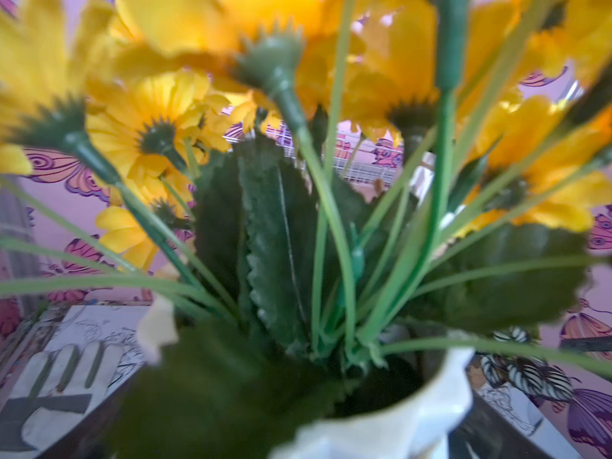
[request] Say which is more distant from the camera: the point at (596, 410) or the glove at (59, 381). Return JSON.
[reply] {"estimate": "point at (596, 410)"}
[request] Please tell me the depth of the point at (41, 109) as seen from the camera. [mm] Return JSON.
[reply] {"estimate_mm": 60}
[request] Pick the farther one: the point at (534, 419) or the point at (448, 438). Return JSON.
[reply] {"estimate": "point at (534, 419)"}
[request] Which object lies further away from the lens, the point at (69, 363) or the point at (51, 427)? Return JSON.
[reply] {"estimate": "point at (69, 363)"}
